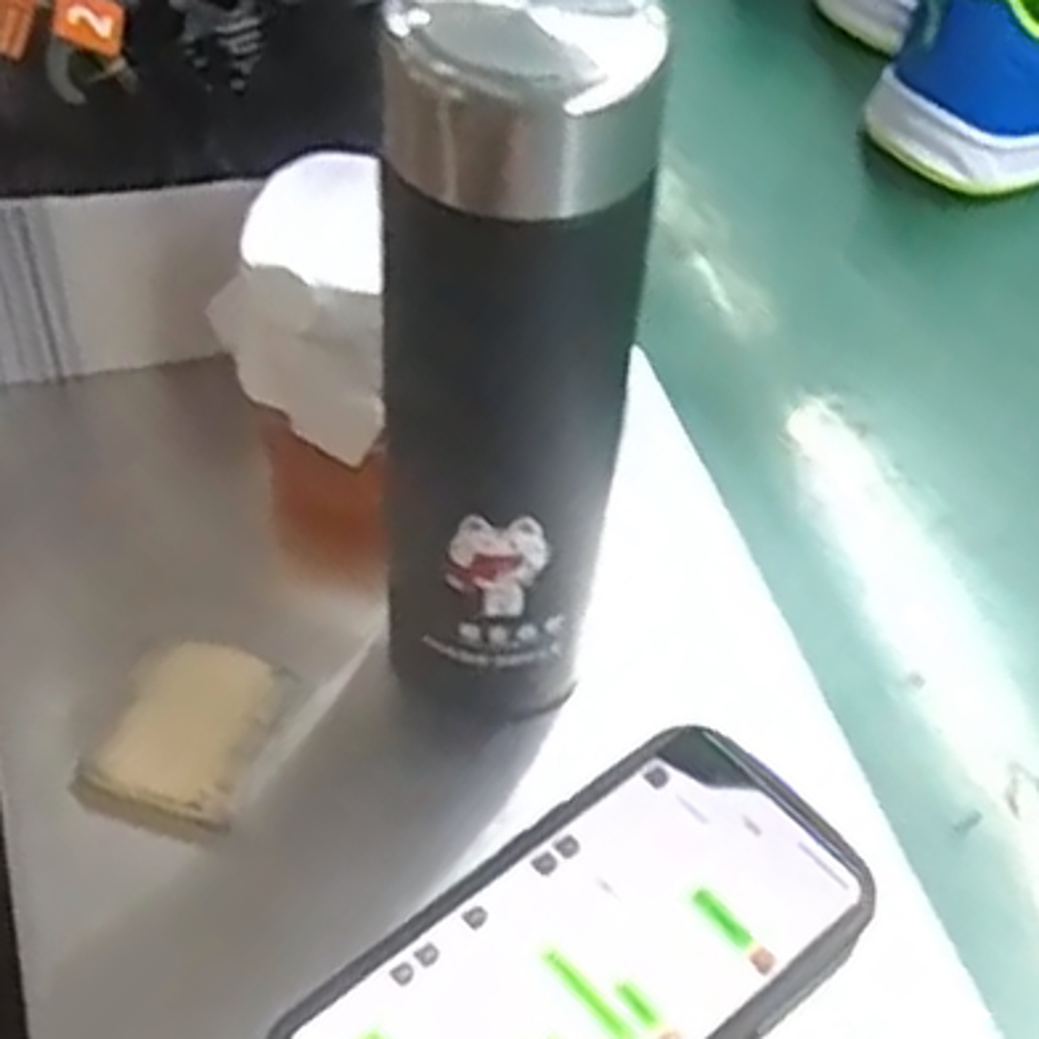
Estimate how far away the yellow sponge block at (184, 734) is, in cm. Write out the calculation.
Opposite edges: (223, 645), (145, 811)
Real size ≈ 5.4 cm
Size in pixels = √((223 − 145)² + (811 − 645)²) = 183 px
Focal length ≈ 1640 px
Distance from the camera = focal length × real size ÷ size in pixels = 1640 × 5.4 ÷ 183 = 48.4 cm
